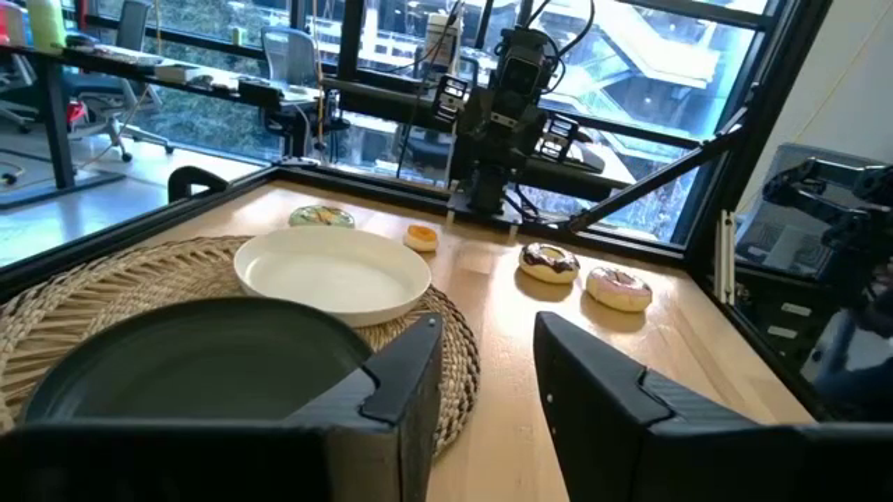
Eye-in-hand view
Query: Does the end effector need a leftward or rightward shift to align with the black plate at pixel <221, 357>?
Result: Left.
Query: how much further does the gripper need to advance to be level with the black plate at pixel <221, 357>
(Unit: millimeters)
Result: 185 millimetres.
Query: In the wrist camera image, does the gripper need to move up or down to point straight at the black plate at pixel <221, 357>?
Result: Down.
